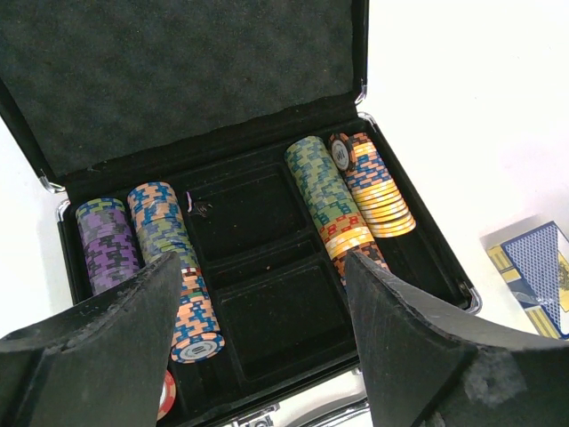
**Question:** Which of these is closer to the viewer: point (552, 113) or point (386, 204)? Tell me briefly.
**Answer:** It looks like point (386, 204) is nearer.

**Question:** Tell me the distance from the viewpoint to point (157, 201). Tell me briefly.
**Answer:** I'd estimate 30.7 centimeters.

**Question:** Estimate depth: point (140, 261). Tell me briefly.
**Answer:** Roughly 30.5 centimeters.

**Question:** Let me check the distance from point (116, 124) to point (310, 240). Tell me briefly.
**Answer:** roughly 19.2 centimeters

**Question:** Depth reading at point (285, 168)? Tell me briefly.
**Answer:** Close to 35.6 centimeters.

**Question:** Compute the norm of the vector from point (552, 113) to point (140, 261). Tell me briefly.
**Answer:** Roughly 47.1 centimeters in a straight line.

**Question:** How much distance separates the camera from point (116, 124)? Tell me briefly.
**Answer:** That's 31.0 centimeters.

